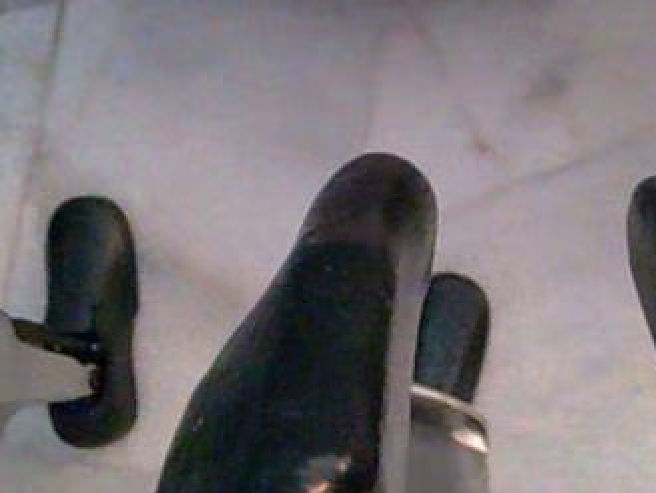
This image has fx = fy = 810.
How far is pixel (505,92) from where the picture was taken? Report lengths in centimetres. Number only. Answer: 62.8
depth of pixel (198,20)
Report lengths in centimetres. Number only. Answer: 65.9
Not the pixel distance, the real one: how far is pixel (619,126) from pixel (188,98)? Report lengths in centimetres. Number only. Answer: 34.8
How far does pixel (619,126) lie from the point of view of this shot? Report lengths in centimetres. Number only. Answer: 61.7
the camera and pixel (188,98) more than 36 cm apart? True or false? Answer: True.
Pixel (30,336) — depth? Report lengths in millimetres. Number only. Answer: 533
